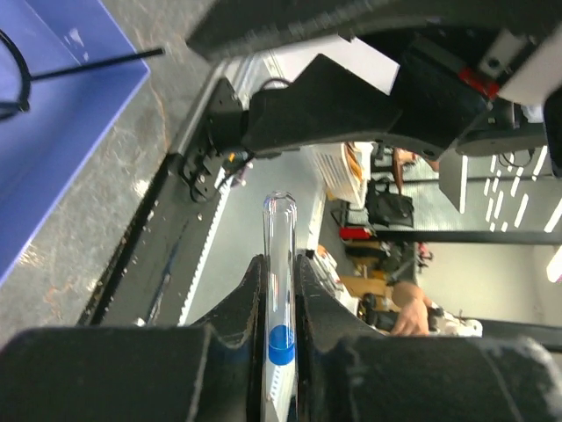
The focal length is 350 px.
The straight-line distance between the surface at (363,93) and the surface at (377,199) is 4.09m.
Of the surface at (180,92) and the surface at (377,199), the shallower in depth is the surface at (180,92).
The distance from the camera to the surface at (363,93) is 0.21m.
Depth comparison of the surface at (467,92) and the surface at (430,206): the farther is the surface at (430,206).
The surface at (499,179) has a depth from the camera of 3.47m.
The camera's distance to the surface at (477,297) comes out to 3.71m.
